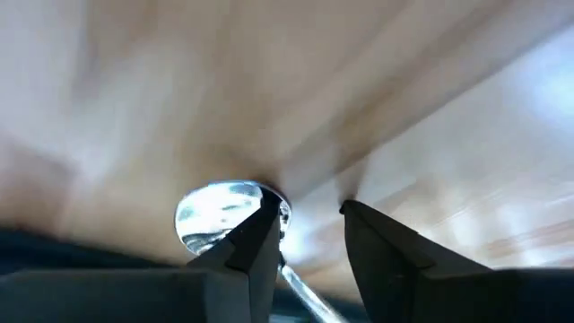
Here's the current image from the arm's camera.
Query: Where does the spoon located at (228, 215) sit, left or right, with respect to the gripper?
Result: left
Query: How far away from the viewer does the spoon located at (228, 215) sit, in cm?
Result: 10.5
